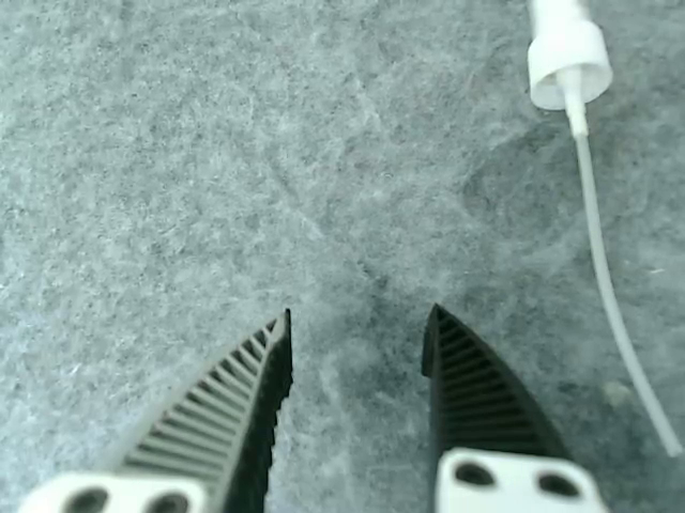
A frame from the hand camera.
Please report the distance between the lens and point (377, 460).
Somewhere near 5.4 in.
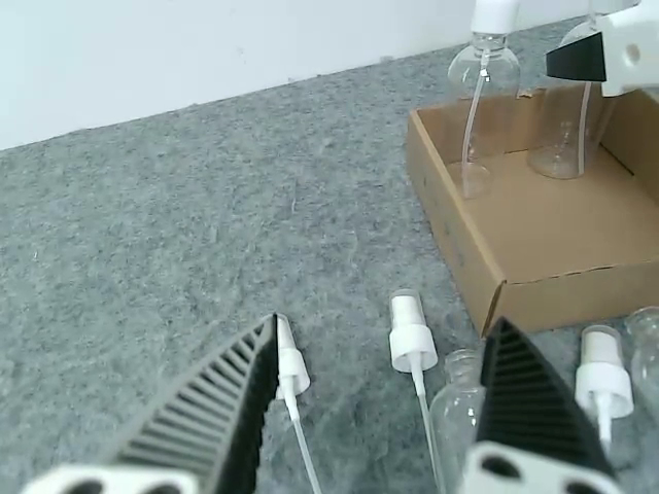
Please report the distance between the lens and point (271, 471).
Somewhere near 9.5 in.
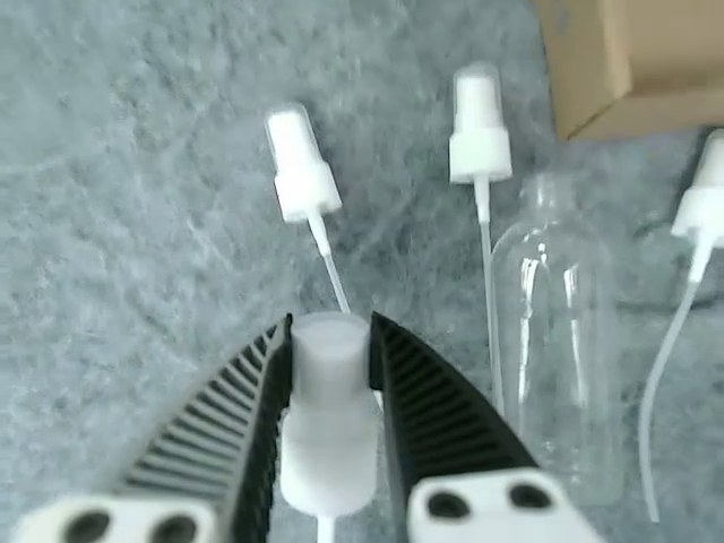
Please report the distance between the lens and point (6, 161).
Somewhere near 8.3 in.
